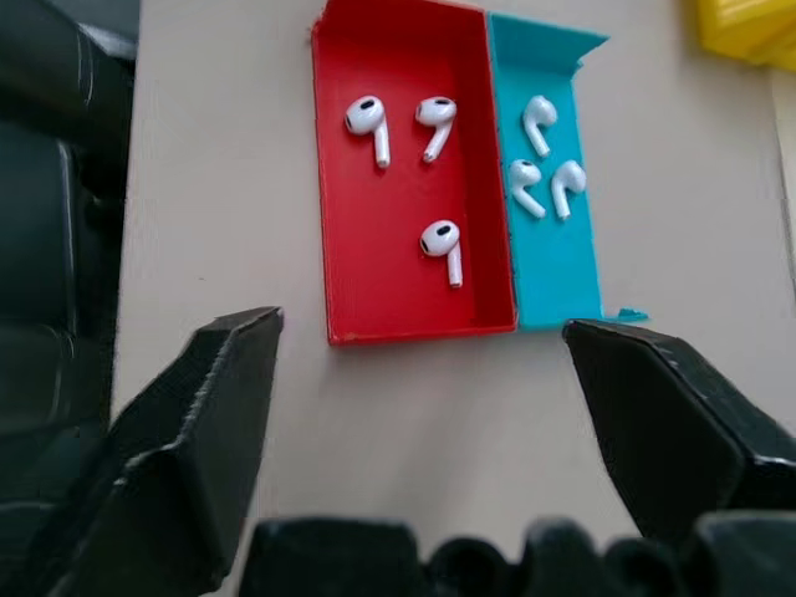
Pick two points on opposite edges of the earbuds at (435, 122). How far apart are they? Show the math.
Actual span ≈ 2.8 cm
Edge pixels: (435, 97), (435, 158)
Span in pixels = 158 − 97 = 61 px
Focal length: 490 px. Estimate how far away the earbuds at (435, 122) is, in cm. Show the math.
Depth = focal length × actual span / span in pixels = 490 × 2.8 / 61 = 22.5 cm
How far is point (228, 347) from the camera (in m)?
0.072
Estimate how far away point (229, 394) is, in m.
0.070
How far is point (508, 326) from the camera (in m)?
0.210
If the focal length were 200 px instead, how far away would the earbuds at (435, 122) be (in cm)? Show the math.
Depth = focal length × actual span / span in pixels = 200 × 2.8 / 61 = 9.2 cm
